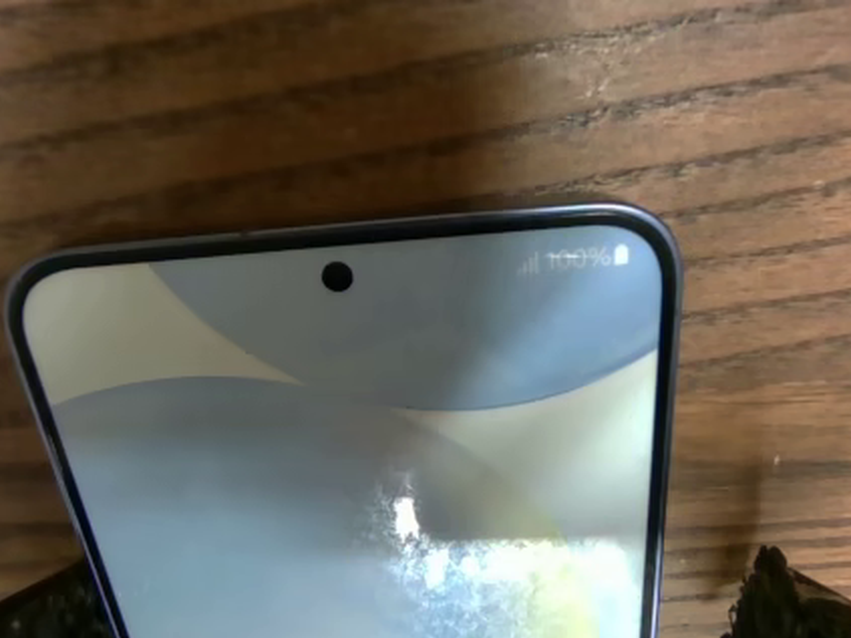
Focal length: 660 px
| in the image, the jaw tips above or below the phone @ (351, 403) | below |
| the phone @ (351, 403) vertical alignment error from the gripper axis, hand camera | up 3.3 centimetres |
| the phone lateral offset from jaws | left 1.0 centimetres |
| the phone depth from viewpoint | 7.9 centimetres |
